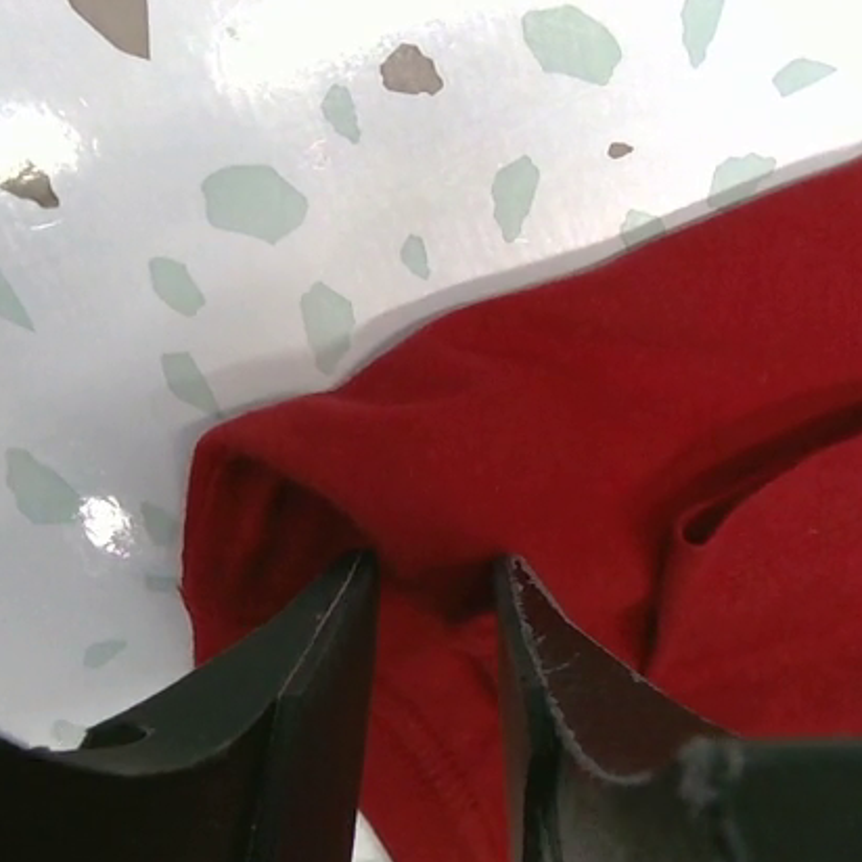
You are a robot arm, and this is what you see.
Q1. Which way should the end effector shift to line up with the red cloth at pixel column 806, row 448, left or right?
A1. right

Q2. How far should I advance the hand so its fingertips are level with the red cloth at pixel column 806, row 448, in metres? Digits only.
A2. 0.042

